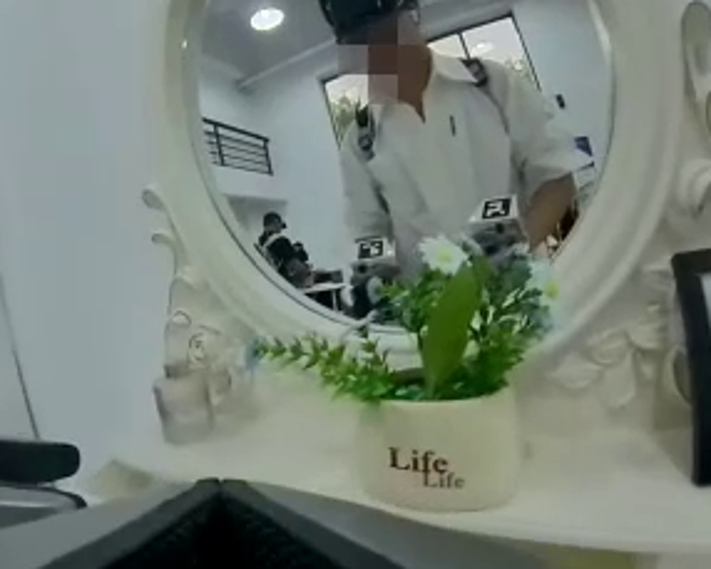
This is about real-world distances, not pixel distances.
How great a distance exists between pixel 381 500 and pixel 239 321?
257 mm

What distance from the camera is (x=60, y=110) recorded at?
1.888 feet

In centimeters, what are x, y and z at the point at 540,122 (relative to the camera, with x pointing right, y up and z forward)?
(17.6, 14.5, 34.3)

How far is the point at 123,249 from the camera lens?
0.549m

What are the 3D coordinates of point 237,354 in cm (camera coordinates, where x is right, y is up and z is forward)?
(-14.2, -8.6, 44.1)

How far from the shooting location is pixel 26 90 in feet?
2.098

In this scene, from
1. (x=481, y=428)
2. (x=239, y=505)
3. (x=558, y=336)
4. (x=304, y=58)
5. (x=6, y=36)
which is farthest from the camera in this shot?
(x=6, y=36)

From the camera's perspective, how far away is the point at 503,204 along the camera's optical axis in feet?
1.190

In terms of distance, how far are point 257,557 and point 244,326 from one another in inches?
14.50

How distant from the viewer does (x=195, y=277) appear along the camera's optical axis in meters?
0.438

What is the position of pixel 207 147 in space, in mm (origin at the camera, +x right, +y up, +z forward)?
(-186, 186, 455)

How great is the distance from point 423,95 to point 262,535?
0.406 meters

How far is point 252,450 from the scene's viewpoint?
14.36 inches

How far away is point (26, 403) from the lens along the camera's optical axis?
2.822 feet

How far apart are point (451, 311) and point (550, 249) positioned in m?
0.145

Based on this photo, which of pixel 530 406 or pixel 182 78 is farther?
pixel 182 78

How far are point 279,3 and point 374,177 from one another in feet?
0.845

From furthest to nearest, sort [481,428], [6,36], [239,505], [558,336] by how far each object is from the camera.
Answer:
[6,36] > [558,336] > [481,428] > [239,505]

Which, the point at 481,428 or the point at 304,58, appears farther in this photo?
the point at 304,58

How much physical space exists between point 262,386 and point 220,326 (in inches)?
3.59

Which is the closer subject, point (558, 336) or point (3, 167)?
point (558, 336)

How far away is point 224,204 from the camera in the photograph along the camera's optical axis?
0.453 metres

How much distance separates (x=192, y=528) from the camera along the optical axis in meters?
0.074
